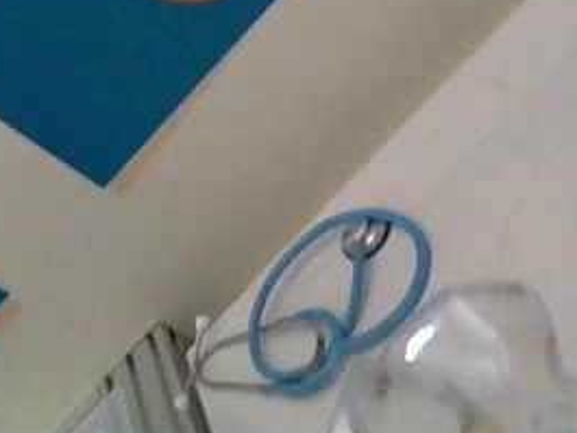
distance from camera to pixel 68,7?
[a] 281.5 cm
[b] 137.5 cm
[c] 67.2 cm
c
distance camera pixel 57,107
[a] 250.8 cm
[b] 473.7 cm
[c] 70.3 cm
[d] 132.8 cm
c
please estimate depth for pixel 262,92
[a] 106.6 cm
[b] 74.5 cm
b
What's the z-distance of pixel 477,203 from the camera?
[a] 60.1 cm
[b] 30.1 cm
a
